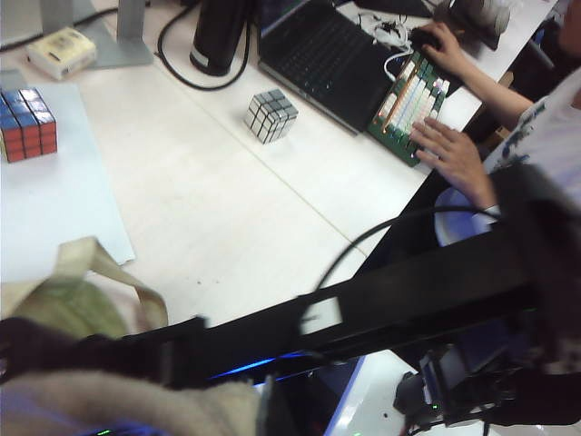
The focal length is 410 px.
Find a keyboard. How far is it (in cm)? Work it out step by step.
Location: (318, 61)
Opposite edges: (307, 37), (342, 72)
Span in the image = √((342 - 307)² + (72 - 37)²) = 49 px
Real span ≈ 10.8 cm
Distance = focal length · real span / span in the image = 410 · 10.8 / 49 = 90.4 cm
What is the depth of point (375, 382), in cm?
55.3
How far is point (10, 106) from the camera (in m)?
0.481
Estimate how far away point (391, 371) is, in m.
0.572
